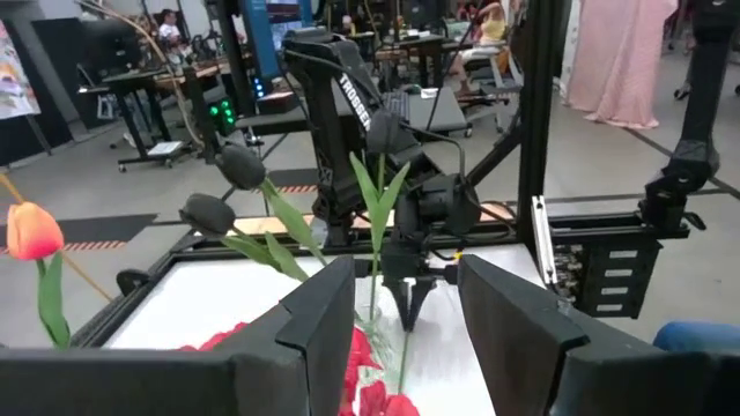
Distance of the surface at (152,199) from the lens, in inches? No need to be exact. The depth is 131 in.
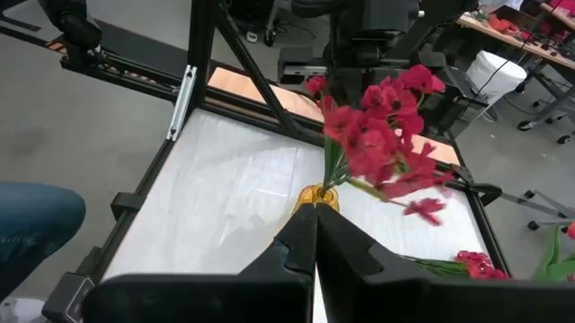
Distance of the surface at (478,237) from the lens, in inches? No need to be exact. The depth is 26 in.
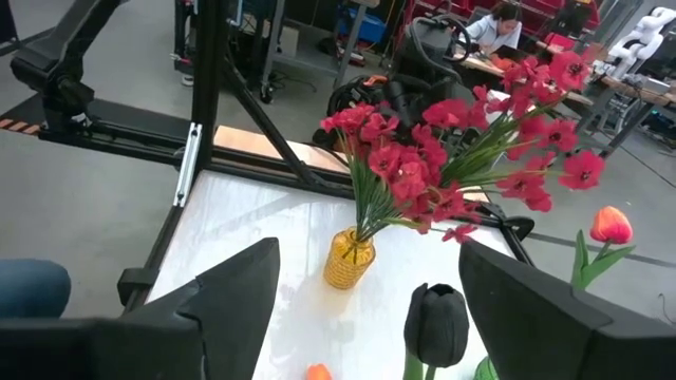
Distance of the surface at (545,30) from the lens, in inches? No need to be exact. The depth is 159 in.
